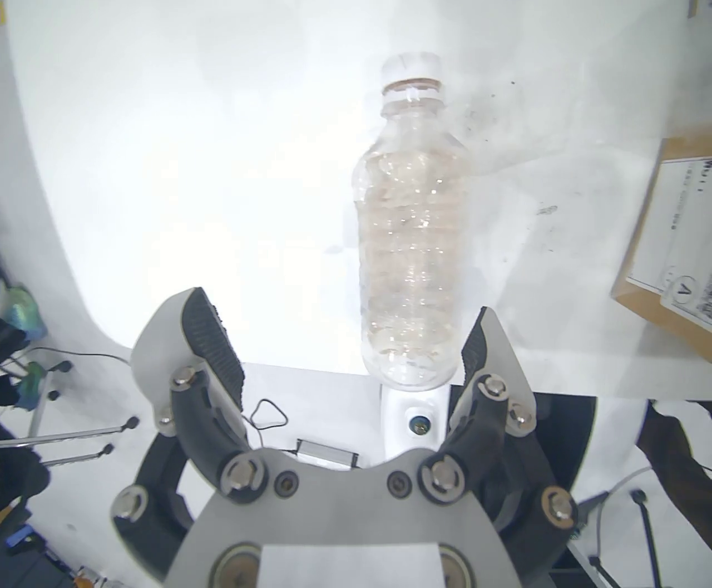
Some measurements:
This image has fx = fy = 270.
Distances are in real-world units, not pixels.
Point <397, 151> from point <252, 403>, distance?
Just about 122.5 cm.
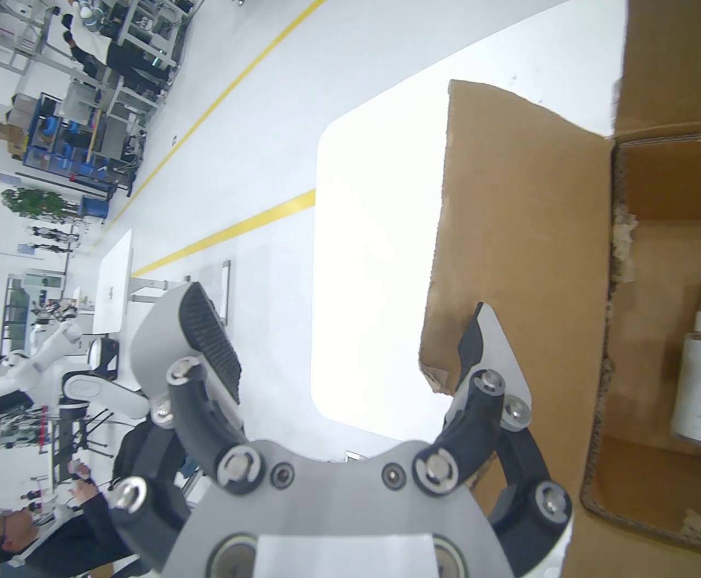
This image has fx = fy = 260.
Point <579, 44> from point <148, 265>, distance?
Just about 392.9 cm.
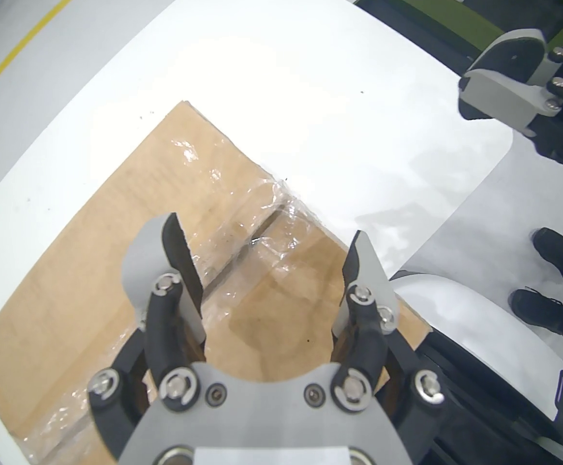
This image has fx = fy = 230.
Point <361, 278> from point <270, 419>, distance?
Just about 5.9 cm.
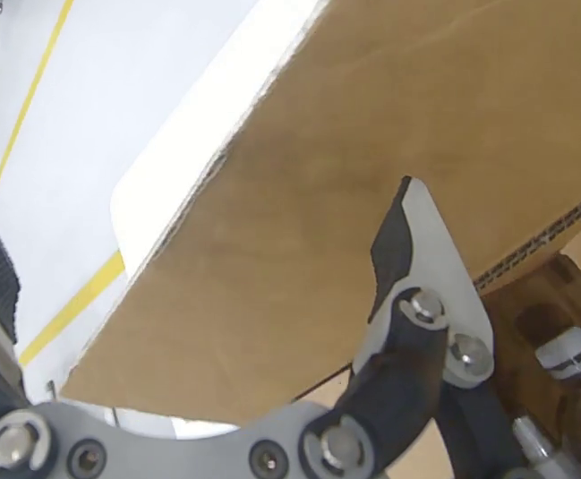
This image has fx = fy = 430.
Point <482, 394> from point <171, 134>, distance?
Just about 52.5 cm.
